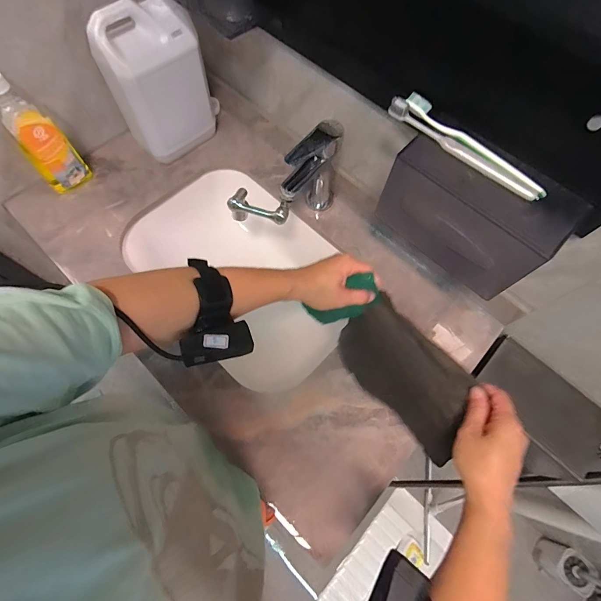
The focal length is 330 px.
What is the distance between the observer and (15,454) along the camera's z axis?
185mm

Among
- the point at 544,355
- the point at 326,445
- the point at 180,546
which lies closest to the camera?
the point at 180,546

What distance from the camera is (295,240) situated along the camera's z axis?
751mm

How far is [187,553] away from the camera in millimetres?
222

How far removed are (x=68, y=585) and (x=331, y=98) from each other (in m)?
0.603

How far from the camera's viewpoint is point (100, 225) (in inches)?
23.62

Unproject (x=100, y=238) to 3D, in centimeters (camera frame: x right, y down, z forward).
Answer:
(-37.2, -11.6, 61.0)

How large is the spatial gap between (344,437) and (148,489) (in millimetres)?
301

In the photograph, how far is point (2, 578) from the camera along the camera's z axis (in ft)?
0.483

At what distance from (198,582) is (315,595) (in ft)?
3.758

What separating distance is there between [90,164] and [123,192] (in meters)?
0.099

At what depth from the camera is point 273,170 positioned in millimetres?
674

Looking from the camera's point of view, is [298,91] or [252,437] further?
[298,91]

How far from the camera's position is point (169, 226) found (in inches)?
26.34

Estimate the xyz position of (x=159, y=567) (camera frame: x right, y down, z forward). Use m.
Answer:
(-0.085, 0.161, 0.197)

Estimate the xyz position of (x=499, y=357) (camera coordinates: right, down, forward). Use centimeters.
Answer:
(34.5, 9.9, 56.9)

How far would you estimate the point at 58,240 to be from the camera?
0.581 m

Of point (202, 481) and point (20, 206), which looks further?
point (20, 206)

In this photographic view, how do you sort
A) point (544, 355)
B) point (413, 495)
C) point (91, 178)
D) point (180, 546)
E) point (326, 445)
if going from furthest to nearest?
point (413, 495), point (91, 178), point (544, 355), point (326, 445), point (180, 546)

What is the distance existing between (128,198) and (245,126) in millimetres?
284

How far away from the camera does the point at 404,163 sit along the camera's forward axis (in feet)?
1.209

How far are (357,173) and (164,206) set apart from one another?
378 millimetres

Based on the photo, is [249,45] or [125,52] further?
[249,45]
